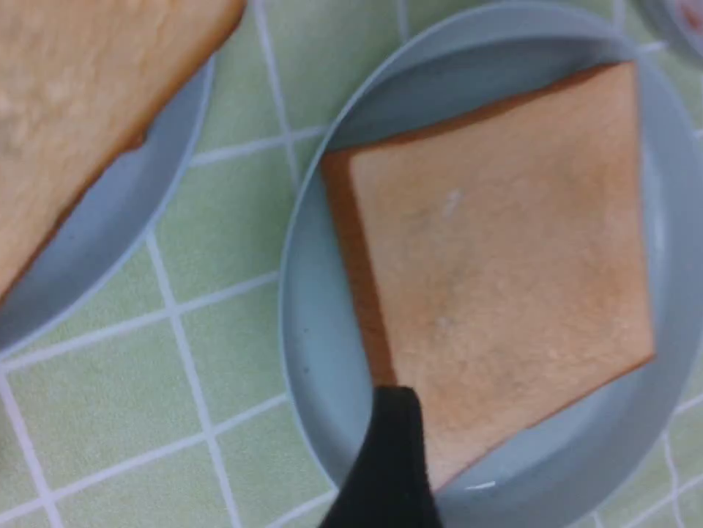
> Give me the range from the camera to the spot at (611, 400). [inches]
I'd estimate 11.0 inches.
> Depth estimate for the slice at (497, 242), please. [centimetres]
It's 22.3 centimetres away.
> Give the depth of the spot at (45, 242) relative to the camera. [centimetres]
That's 13.3 centimetres.
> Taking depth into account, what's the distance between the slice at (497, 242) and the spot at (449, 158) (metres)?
Straight line: 0.034 metres.
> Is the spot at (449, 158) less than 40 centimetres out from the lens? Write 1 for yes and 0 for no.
1
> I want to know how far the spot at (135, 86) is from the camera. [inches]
Somewhere near 5.2 inches.
